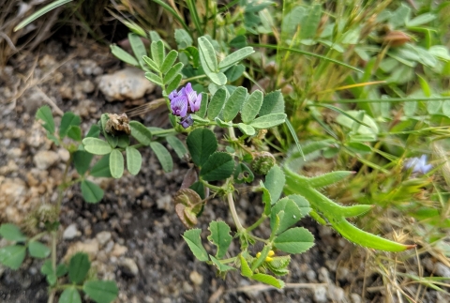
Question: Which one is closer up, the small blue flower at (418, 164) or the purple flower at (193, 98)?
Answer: purple flower

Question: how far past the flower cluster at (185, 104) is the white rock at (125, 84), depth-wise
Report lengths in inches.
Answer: 2.3

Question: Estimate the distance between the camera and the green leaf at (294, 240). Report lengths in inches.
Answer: 8.8

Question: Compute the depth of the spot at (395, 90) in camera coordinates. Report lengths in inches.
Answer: 11.9

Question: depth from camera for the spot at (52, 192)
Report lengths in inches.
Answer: 10.2

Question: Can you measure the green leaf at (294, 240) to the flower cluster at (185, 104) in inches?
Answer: 2.3

